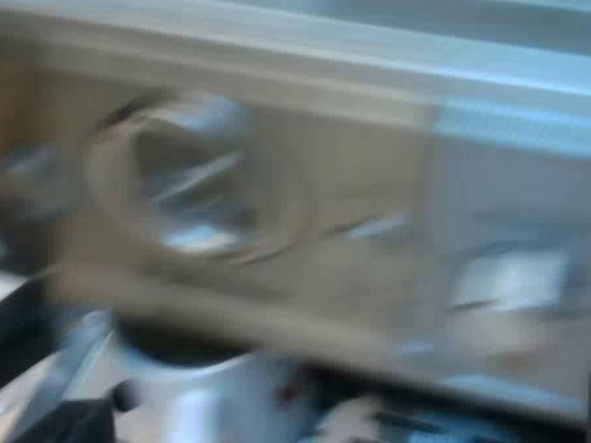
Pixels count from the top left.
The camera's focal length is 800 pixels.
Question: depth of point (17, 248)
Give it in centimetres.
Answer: 22.3 cm

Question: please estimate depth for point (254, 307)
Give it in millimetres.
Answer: 205 mm

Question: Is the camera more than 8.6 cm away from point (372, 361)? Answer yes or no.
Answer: yes

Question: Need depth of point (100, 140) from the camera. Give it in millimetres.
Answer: 179 mm

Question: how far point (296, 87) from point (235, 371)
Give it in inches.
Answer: 7.2 in

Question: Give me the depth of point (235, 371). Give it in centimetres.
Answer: 31.0 cm

